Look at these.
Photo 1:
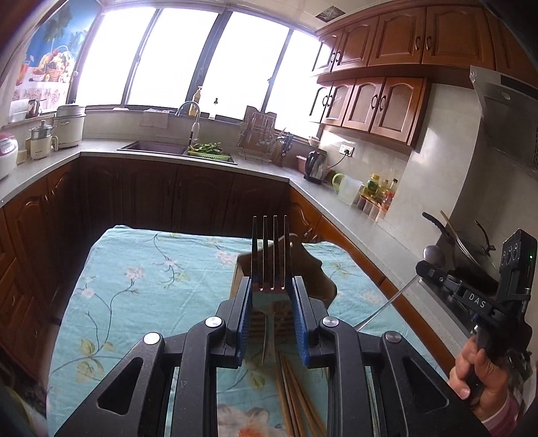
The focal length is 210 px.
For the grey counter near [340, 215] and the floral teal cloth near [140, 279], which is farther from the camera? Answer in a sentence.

Between the grey counter near [340, 215] and the floral teal cloth near [140, 279], the object deeper in the scene is the grey counter.

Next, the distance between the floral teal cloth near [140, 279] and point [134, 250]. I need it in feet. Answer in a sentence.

Point [134, 250] lies at a distance from the floral teal cloth near [140, 279] of about 0.3 ft.

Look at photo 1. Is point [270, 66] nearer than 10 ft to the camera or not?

Yes.

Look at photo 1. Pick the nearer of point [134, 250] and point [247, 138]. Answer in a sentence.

Between point [134, 250] and point [247, 138], the one more in the foreground is point [134, 250].

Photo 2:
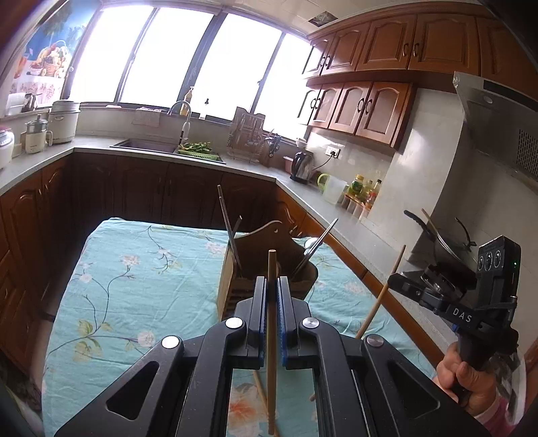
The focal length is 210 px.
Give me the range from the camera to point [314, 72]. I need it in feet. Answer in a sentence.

Seen from the camera, point [314, 72] lies at a depth of 5.0 ft.

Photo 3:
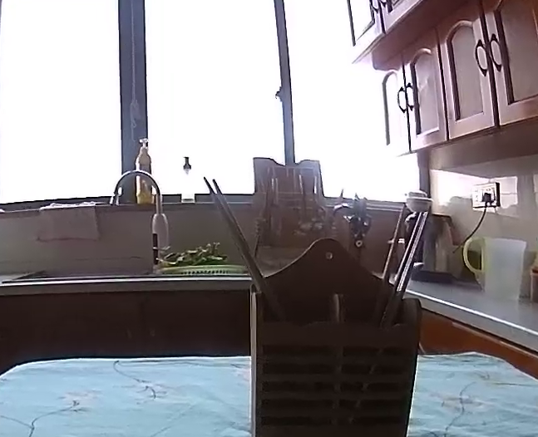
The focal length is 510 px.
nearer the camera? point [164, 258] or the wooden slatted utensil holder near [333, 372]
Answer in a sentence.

For point [164, 258] versus the wooden slatted utensil holder near [333, 372], closer to the camera is the wooden slatted utensil holder near [333, 372].

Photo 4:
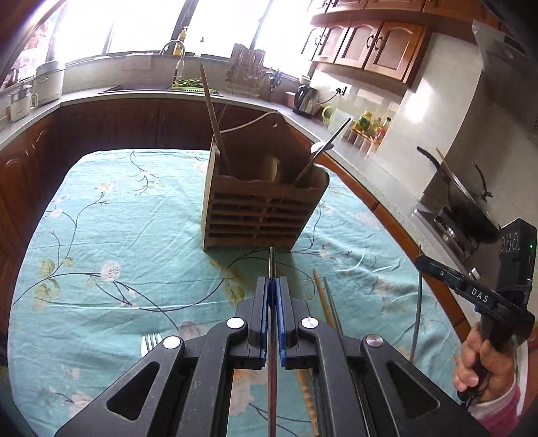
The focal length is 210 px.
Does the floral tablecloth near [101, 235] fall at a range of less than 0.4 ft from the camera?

No.

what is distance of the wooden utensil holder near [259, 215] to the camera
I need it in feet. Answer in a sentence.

The picture puts the wooden utensil holder near [259, 215] at a depth of 1.0 ft.

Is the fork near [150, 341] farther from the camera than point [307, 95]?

No.

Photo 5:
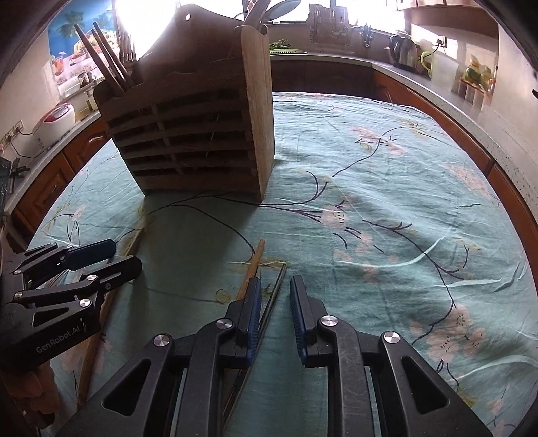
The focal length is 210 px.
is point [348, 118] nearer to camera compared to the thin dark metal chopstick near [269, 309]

No.

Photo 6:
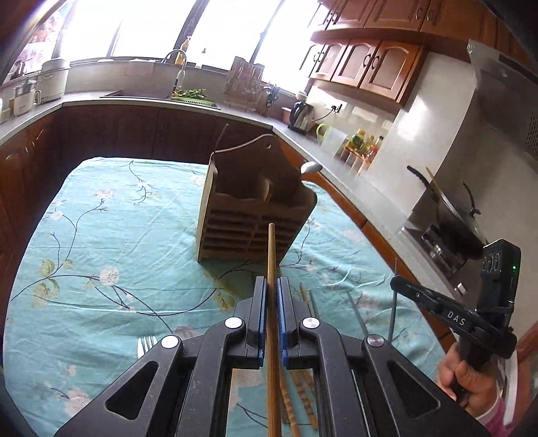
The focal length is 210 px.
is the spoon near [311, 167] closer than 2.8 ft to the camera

Yes.

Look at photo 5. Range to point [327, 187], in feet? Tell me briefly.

The z-distance from the camera to point [327, 187] is 0.5 ft.

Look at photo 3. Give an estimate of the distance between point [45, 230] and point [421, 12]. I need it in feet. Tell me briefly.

Going straight from point [45, 230] to point [421, 12] covers 5.5 ft.

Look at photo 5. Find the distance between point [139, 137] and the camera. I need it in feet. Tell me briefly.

The camera's distance to point [139, 137] comes out to 0.4 ft.

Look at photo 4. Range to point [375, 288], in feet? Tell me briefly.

Looking through the camera, point [375, 288] is about 1.2 ft away.

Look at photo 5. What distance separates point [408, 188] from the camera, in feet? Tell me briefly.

The depth at point [408, 188] is 0.5 ft.

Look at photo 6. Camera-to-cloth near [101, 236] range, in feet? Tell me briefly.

The cloth near [101, 236] is at a depth of 0.9 ft.

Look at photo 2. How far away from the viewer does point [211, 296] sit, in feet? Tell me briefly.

The depth at point [211, 296] is 1.4 ft.

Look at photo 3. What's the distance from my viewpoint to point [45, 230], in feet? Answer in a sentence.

The estimated depth of point [45, 230] from the camera is 6.6 ft.

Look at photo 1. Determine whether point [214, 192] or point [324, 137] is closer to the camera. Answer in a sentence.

Between point [214, 192] and point [324, 137], the lens is nearest to point [214, 192].

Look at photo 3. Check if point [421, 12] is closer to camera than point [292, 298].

No.

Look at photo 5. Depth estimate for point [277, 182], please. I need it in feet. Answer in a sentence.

By my estimate, point [277, 182] is 0.6 ft from the camera.

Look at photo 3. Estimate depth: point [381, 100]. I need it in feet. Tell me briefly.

Point [381, 100] lies at roughly 7.9 ft from the camera.

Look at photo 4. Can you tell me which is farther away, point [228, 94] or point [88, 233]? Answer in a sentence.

In terms of distance to the camera, between point [228, 94] and point [88, 233] the larger belongs to point [228, 94].

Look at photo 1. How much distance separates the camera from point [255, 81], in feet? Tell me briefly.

The distance from the camera to point [255, 81] is 5.6 ft.

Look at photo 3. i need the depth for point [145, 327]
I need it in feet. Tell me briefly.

The picture puts point [145, 327] at a depth of 5.0 ft.

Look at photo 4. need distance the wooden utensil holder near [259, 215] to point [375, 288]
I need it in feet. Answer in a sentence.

The 3D distance between the wooden utensil holder near [259, 215] and point [375, 288] comes to 0.9 ft.

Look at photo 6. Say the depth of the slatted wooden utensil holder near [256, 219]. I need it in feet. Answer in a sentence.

The slatted wooden utensil holder near [256, 219] has a depth from the camera of 1.0 ft.

